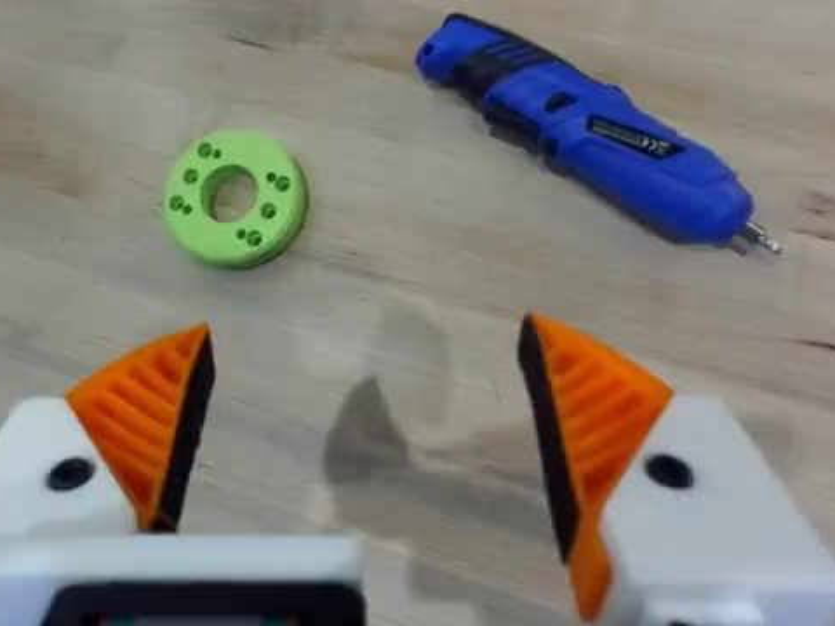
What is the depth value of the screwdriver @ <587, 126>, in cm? 35.2 cm.
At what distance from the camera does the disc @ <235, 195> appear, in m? 0.417 m.
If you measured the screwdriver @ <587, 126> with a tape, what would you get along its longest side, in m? 0.236 m.
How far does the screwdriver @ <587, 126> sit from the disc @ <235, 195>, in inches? 8.6 in.
